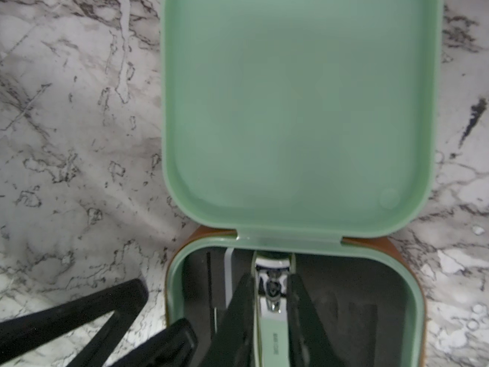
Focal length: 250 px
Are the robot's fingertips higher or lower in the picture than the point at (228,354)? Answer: higher
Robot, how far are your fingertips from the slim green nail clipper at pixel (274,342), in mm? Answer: 32 mm
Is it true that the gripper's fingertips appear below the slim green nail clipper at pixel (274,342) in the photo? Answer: no
